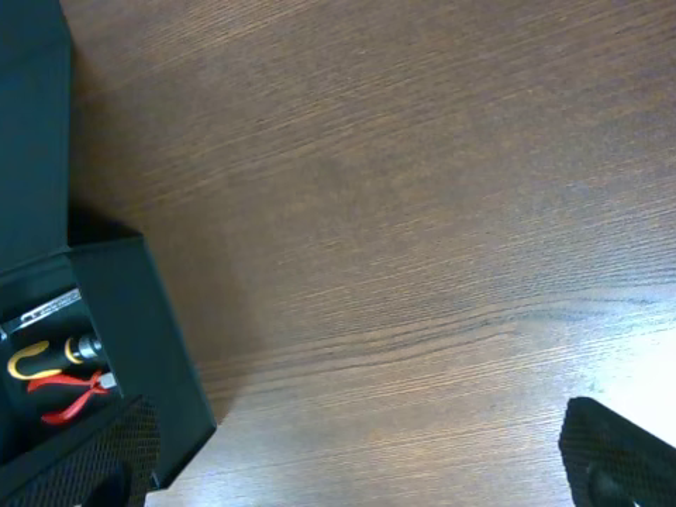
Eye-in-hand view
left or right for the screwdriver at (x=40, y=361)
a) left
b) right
a) left
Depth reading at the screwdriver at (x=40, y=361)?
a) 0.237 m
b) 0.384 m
b) 0.384 m
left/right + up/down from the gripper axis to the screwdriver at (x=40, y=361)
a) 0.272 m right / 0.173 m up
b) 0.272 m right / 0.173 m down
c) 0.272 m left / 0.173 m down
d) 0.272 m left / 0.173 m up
c) 0.272 m left / 0.173 m down
